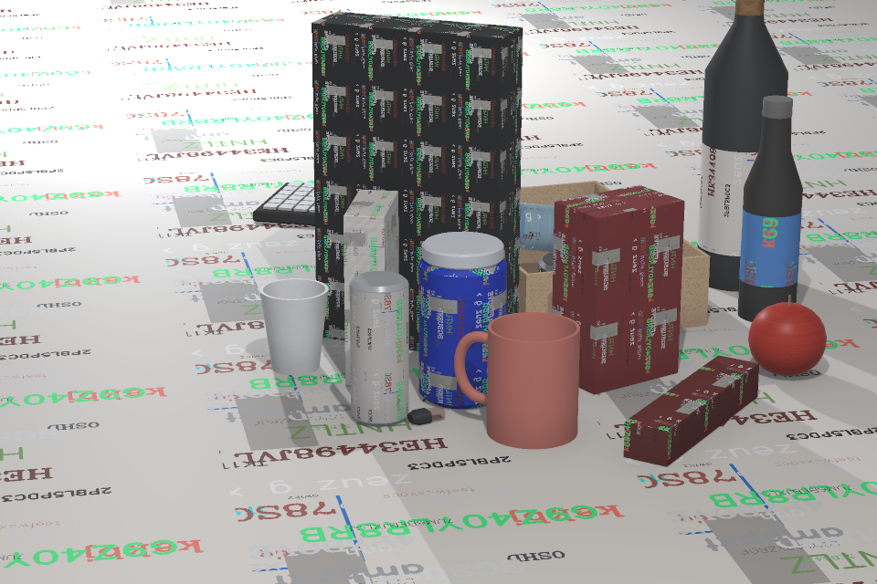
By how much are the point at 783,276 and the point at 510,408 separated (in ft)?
1.442

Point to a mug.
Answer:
(527,379)

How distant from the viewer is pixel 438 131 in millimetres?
2070

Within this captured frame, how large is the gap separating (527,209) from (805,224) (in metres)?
0.451

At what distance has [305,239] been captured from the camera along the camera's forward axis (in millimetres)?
2507

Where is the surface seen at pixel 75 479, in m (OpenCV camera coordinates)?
(-0.310, 0.160, 1.848)

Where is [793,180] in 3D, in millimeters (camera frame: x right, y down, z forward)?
(360, -113, 2192)

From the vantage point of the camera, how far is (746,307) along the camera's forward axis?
2.236 metres

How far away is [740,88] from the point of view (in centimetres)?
225.9

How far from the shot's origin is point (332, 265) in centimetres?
215.8

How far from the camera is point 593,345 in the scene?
202.5cm

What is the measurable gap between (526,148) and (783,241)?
0.750 meters

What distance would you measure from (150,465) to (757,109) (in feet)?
2.563

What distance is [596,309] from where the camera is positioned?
2011 mm

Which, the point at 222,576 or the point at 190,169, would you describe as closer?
the point at 222,576

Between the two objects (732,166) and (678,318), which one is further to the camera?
(732,166)

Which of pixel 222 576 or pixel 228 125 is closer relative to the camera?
pixel 222 576

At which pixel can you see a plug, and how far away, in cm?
(426, 415), 196.3 cm

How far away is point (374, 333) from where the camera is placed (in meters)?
1.930
